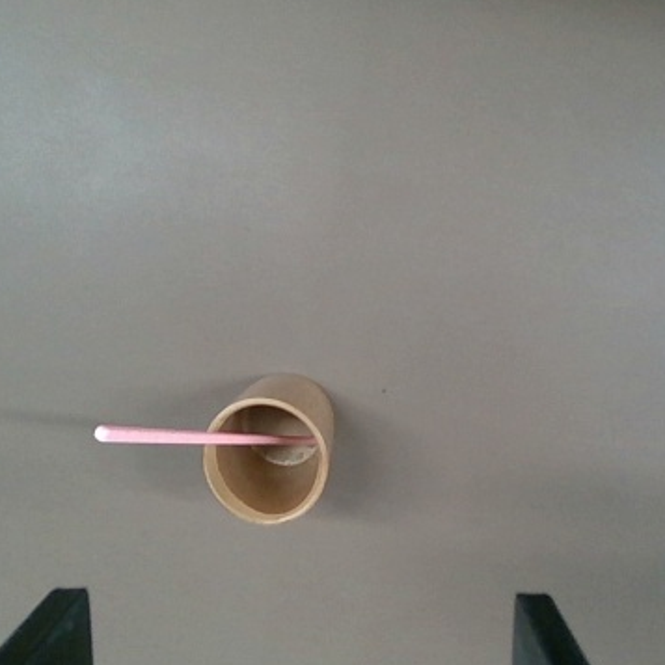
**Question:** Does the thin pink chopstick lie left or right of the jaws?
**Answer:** Left.

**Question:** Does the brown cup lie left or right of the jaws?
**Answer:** Left.

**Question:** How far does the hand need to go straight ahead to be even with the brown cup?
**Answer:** 348 millimeters.

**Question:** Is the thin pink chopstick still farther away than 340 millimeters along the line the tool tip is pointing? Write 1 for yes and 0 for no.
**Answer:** 0

